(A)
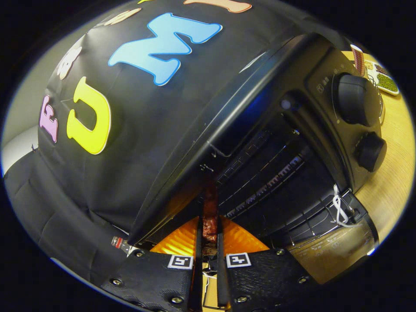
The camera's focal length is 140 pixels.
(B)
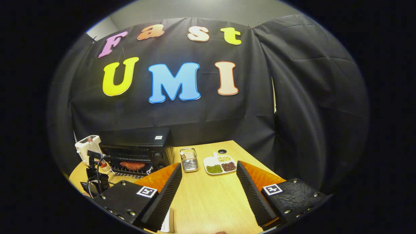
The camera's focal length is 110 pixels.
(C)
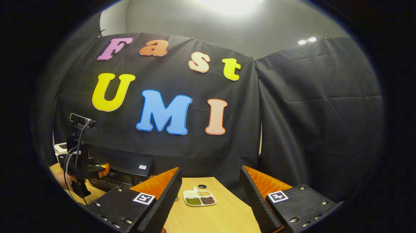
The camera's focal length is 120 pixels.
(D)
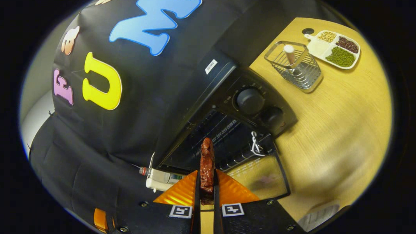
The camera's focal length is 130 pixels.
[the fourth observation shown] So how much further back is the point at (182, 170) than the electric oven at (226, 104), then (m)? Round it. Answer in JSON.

{"result_m": 0.15}

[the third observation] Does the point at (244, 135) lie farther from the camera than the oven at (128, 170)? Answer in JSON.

{"result": true}

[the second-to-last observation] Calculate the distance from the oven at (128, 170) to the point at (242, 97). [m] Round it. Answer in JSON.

{"result_m": 0.95}

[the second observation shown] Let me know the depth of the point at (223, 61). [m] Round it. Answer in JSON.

{"result_m": 0.69}

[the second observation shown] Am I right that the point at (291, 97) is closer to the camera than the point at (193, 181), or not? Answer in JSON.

{"result": false}

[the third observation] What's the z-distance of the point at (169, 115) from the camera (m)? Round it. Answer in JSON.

{"result_m": 0.72}

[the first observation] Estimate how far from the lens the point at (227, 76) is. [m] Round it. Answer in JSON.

{"result_m": 0.33}

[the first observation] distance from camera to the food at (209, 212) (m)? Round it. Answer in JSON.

{"result_m": 0.11}

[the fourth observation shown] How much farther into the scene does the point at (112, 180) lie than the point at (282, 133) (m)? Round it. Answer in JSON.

{"result_m": 0.57}

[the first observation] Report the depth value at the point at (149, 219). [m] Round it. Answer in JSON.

{"result_m": 0.10}

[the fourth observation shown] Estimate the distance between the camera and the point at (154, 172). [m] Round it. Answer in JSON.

{"result_m": 0.37}

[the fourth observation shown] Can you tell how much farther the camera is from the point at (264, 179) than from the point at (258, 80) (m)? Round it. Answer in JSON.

{"result_m": 0.04}

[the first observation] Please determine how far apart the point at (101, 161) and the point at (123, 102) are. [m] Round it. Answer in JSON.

{"result_m": 0.32}

